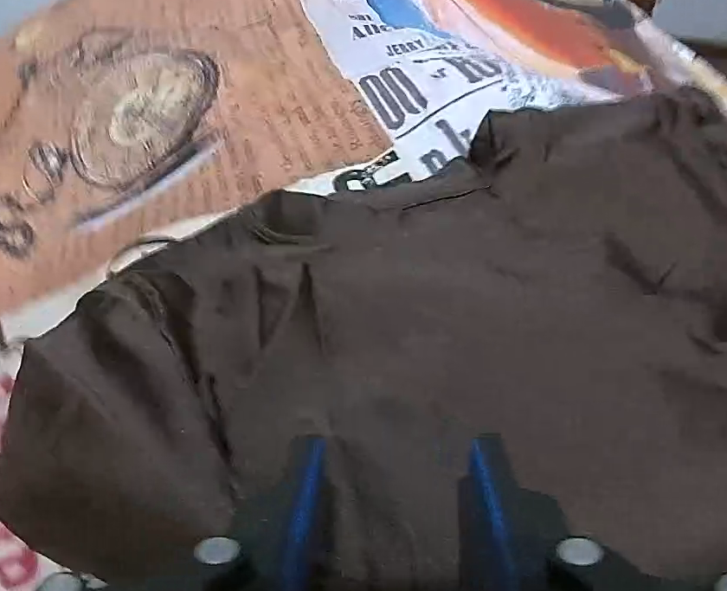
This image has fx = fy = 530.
Relative to the camera, is the brown T-shirt at [526, 315] farther off than point [103, 133]? (Y/N)

N

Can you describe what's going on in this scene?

A dark brown garment is spread out on a surface covered with a colorful printed design that includes lettering and drawings. Two dark gripper fingers with blue strips reach in from the bottom of the picture, over the garment.

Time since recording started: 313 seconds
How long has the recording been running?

313 seconds

Distance, the brown T-shirt at [526, 315] to point [402, 481]? I need it in millimetres. No need to be exact.

75 millimeters

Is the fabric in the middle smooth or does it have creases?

It is spread out but has several creases and folds.

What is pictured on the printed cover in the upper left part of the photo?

A round, dial-like drawing on an orange-brown background

